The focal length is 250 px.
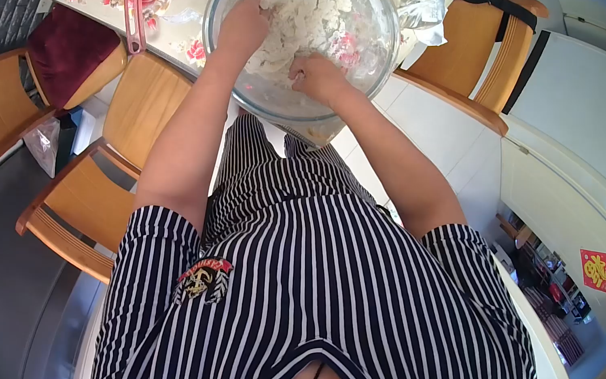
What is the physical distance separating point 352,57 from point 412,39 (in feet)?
0.517

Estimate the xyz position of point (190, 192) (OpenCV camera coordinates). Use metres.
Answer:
(-0.115, 0.003, 0.236)

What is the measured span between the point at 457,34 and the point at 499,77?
266 millimetres

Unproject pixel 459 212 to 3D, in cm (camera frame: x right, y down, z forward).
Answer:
(19.4, 3.0, 26.1)

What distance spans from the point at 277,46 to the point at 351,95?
155mm

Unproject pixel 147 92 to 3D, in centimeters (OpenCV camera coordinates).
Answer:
(-50.6, -31.6, 64.9)

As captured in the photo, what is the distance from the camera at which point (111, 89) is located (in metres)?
0.887

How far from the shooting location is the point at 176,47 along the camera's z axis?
36.5 centimetres

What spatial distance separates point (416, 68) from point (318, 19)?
1.429 feet

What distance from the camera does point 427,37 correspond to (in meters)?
0.428

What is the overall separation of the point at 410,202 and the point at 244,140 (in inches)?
20.10

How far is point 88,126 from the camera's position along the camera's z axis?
834 mm

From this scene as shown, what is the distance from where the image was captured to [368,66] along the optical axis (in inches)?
15.66

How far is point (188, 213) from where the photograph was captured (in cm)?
23.7

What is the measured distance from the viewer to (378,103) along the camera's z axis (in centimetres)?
125.8

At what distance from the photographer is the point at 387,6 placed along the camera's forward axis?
0.301 meters

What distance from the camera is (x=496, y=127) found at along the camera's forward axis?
1.289ft
